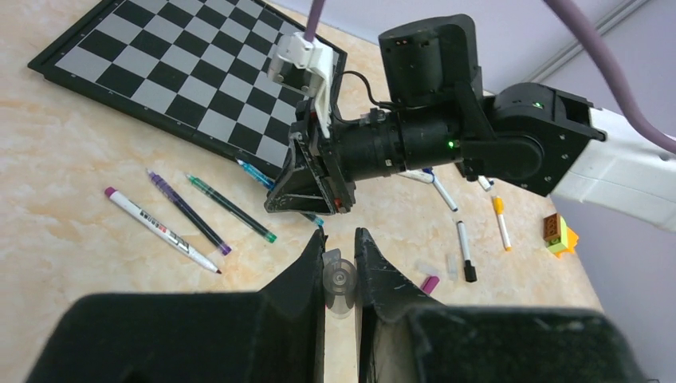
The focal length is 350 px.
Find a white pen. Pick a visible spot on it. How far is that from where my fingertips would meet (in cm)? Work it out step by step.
Where the fingertips would meet: at (343, 236), depth ~ 14.9 cm
White pen: at (113, 195), depth ~ 32.6 cm
Forward = object depth - fingertip depth = 32.6 - 14.9 = 17.7 cm
Right of the fingertips ~ -22.0 cm
Down from the fingertips ~ -1.6 cm
Straight-line distance = sqrt(forward**2 + right**2 + down**2) = sqrt(17.7**2 + (-22.0)**2 + (-1.6)**2) = 28.3 cm
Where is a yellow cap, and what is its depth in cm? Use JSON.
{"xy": [498, 207], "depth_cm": 66.1}
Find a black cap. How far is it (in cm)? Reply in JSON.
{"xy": [470, 271], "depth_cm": 53.1}
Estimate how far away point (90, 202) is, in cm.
32.0
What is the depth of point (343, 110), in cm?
57.2
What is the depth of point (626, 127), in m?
0.245
